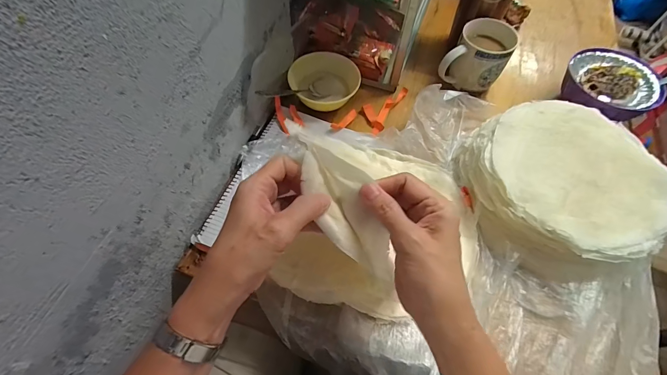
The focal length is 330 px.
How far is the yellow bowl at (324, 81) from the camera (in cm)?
54.0
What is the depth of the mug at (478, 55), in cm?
54.7
